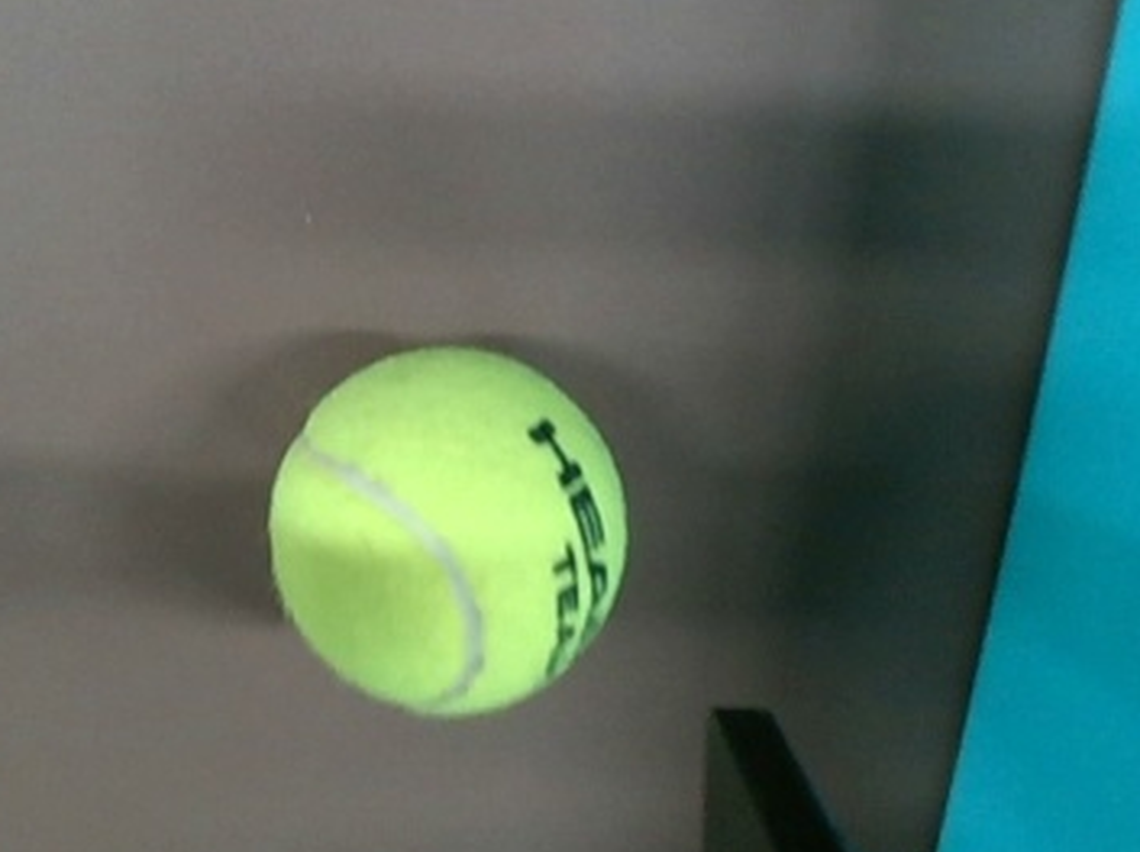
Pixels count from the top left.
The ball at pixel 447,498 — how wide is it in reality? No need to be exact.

About 6 centimetres

